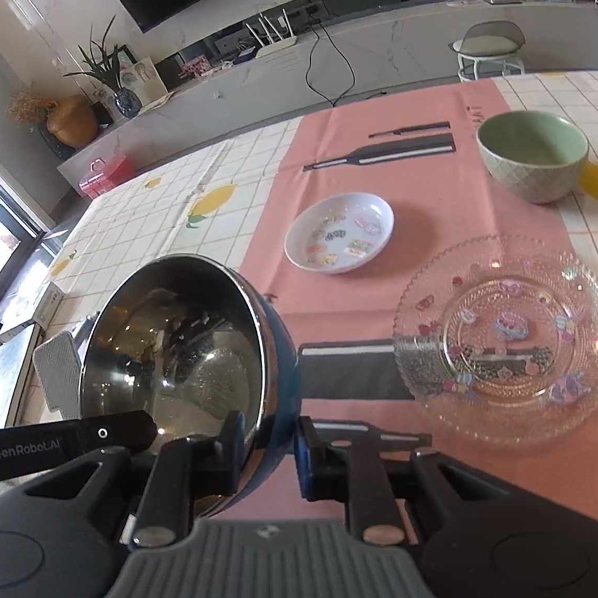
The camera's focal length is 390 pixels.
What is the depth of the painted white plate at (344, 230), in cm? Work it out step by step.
Physical size ~ 9.6 cm
Opposite edges: (287, 257), (392, 210)
Apparent size = sqrt((392 - 287)**2 + (257 - 210)**2) = 115 px
Depth = focal length * physical size / apparent size = 390 * 9.6 / 115 = 32.6 cm
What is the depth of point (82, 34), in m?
1.509
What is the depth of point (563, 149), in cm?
23.2
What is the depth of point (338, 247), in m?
0.318
